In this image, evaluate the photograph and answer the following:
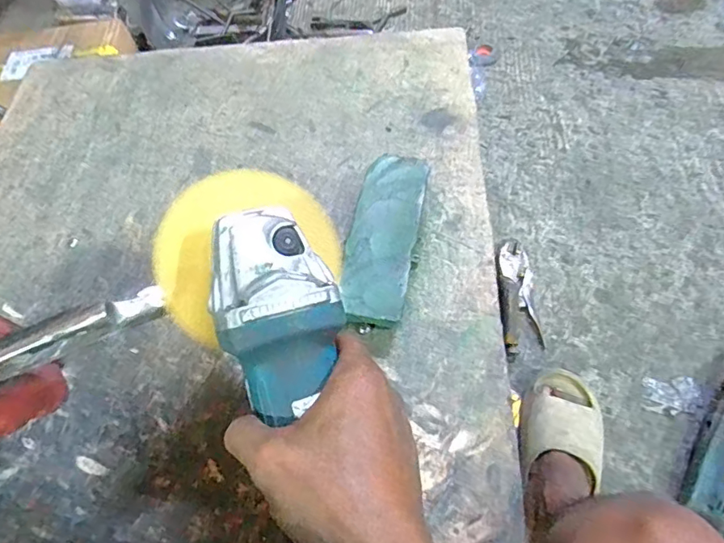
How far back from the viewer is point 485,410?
0.426m

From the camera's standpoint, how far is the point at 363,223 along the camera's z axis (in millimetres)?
490

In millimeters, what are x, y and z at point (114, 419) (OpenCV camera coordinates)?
(-219, 131, 452)

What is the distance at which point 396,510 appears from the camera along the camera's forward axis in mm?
236

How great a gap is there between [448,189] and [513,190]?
600 millimetres

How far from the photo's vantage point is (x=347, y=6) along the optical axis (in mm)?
1472

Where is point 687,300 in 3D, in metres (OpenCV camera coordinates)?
(0.591, 0.054, 0.931)

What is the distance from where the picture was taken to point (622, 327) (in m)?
0.909

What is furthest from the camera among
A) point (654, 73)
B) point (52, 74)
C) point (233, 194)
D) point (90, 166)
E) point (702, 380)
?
point (654, 73)

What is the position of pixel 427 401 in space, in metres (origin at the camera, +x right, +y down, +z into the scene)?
(0.055, 0.110, 0.433)

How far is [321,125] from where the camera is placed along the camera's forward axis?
597 millimetres

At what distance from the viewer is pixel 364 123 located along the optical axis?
593 mm

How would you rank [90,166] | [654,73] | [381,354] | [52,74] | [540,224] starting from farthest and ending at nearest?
[654,73] → [540,224] → [52,74] → [90,166] → [381,354]

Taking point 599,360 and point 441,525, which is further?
point 599,360

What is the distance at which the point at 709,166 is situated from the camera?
1.083 m

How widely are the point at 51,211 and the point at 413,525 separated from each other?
54.0cm

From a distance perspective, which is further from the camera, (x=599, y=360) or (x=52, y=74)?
(x=599, y=360)

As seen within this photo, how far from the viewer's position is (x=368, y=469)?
0.243 m

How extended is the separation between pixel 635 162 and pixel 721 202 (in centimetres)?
18.1

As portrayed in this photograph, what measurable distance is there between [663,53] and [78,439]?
4.842 feet

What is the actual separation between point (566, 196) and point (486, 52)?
1.588 ft

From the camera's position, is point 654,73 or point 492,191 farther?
point 654,73

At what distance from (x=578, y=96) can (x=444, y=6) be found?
1.629 feet
